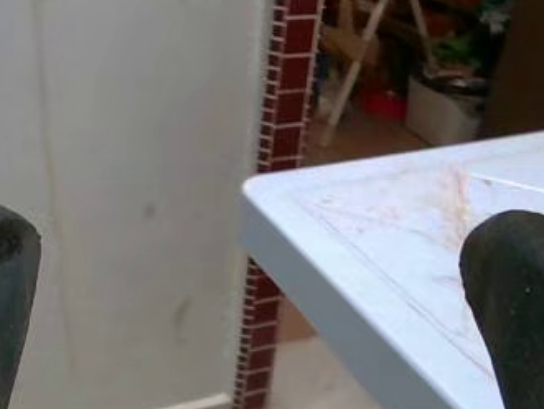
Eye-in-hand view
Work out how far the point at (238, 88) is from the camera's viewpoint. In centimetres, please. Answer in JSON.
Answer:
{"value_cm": 91.2}
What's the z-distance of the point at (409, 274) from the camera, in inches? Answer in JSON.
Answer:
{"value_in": 16.0}
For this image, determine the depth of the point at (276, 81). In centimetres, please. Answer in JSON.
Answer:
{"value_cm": 90.1}
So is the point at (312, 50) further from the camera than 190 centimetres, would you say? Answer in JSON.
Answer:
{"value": false}
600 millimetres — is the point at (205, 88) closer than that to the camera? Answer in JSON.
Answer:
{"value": false}
